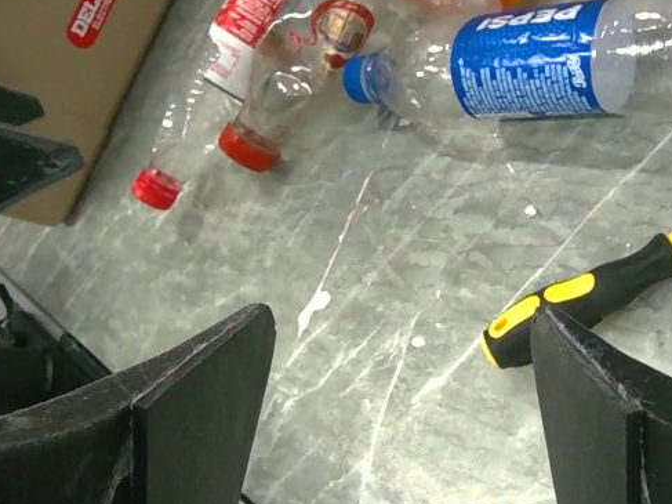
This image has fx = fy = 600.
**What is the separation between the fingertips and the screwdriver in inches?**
5.6 inches

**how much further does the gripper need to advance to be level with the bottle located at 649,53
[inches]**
5.4 inches

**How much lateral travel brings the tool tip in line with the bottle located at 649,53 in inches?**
right by 3.9 inches

